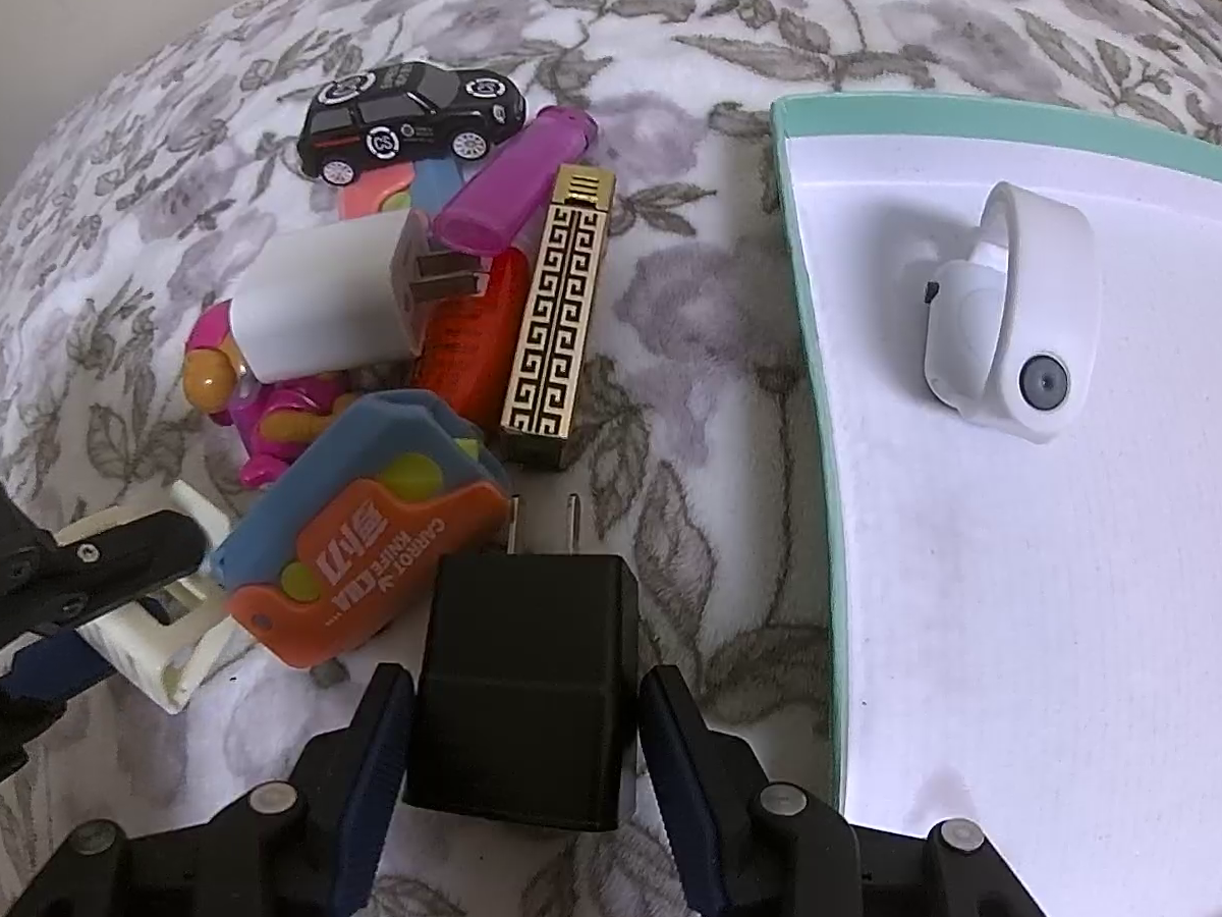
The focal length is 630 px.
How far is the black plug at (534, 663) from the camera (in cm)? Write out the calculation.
Actual size ≈ 5.0 cm
Opposite edges: (514, 822), (548, 555)
Apparent size = √((548 - 514)² + (822 - 555)²) = 269 px
Depth = focal length × actual size / apparent size = 630 × 5.0 / 269 = 11.7 cm
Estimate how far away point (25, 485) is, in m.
0.249
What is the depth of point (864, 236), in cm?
13.2
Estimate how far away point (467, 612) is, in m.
0.119
